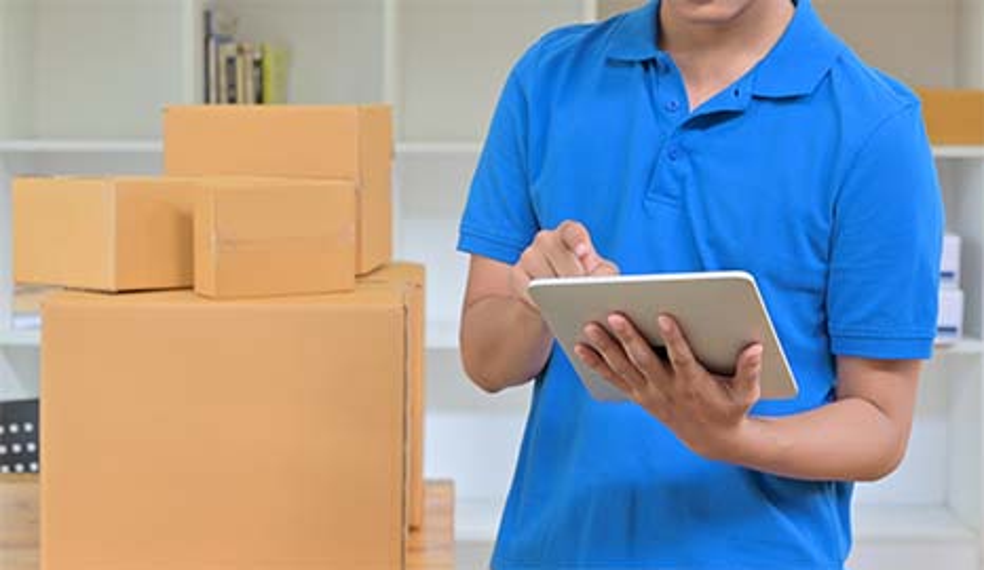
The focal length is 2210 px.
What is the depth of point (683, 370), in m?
2.01
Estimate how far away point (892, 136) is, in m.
2.15
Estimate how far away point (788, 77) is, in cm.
217.7
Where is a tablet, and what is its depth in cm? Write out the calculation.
Pixel: (676, 296)
Edge pixels: (531, 296), (778, 338)
Apparent span = sqrt((778 - 531)^2 + (338 - 296)^2) = 251 px
Real span ≈ 22.0 cm
Depth = focal length * real span / apparent span = 2210 * 22.0 / 251 = 193.7 cm
